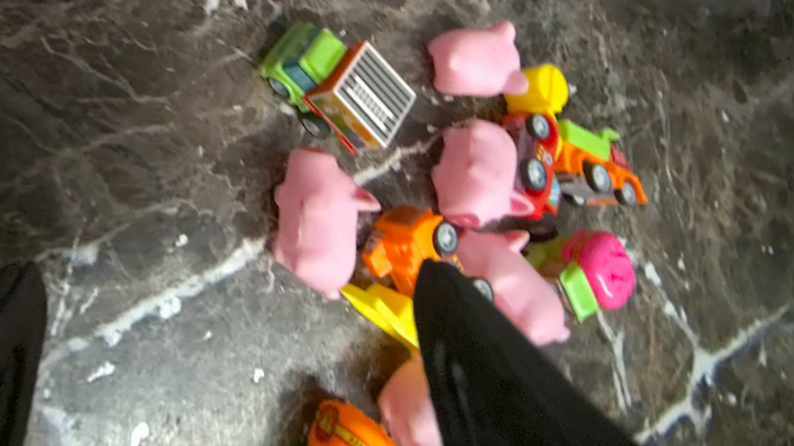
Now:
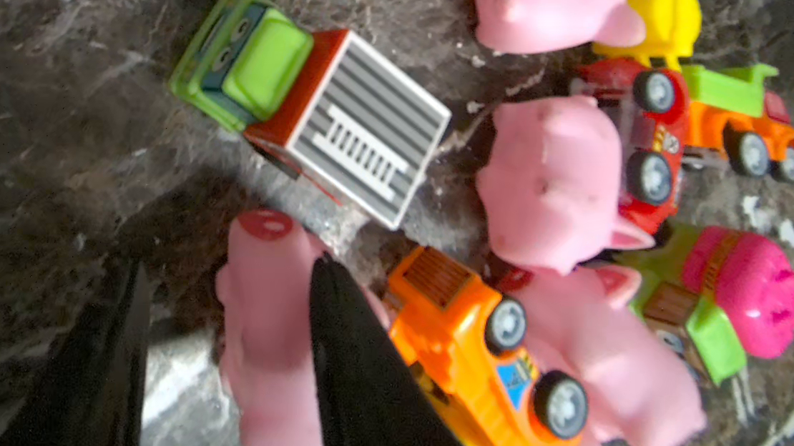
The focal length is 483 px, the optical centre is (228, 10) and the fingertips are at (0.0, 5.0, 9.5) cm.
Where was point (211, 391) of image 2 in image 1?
[264, 267]
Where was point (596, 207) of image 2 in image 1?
[500, 179]
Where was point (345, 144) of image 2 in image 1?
[362, 96]
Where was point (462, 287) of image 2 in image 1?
[419, 215]
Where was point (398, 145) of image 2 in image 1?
[389, 104]
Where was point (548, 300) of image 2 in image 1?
[473, 245]
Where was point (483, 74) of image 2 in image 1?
[437, 110]
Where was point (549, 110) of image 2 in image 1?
[473, 124]
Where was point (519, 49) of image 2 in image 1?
[458, 90]
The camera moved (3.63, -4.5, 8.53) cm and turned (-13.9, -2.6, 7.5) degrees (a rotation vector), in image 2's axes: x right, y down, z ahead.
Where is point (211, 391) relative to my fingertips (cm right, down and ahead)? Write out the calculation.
Match in image 1: (264, 267)
Lens distortion: small
With the camera's turn undone = (264, 267) rotated by (13.9, 2.6, -7.5) degrees = (305, 125)
Shift in y = 125 - 391 = -266 px
Pixels from centre = 125 - 10 = 115 px
Depth = (focal length * move down - pixels from centre * move ahead) / shift = (483 * (-4.5) - 115 * 8.53) / (-266) = (-2173.5 - 980.95) / (-266) = -3154.45 / (-266) = 11.9 cm
Right of the camera ~ -0.4 cm
Down from the camera ~ 8.8 cm
From the fingertips = (right, down, depth) - fingertips = (-0.4, 8.8, 11.9) - (0.0, 5.0, 9.5) = (-0.4, 3.8, 2.4) cm
Between the fingers? no
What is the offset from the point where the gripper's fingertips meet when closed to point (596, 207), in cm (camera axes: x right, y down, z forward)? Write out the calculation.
Match in image 1: (500, 179)
Lens distortion: small
With the camera's turn undone = (500, 179) rotated by (13.9, 2.6, -7.5) degrees = (529, 22)
Shift in y = 22 - 207 = -185 px
Pixels from centre = 22 - 10 = 12 px
Depth = (focal length * move down - pixels from centre * move ahead) / shift = (483 * (-4.5) - 12 * 8.53) / (-185) = (-2173.5 - 102.36) / (-185) = -2275.86 / (-185) = 12.3 cm
Right of the camera ~ 9.4 cm
Down from the camera ~ 4.7 cm
From the fingertips = (right, down, depth) - fingertips = (9.4, 4.7, 12.3) - (0.0, 5.0, 9.5) = (9.4, -0.3, 2.8) cm
Between the fingers? no
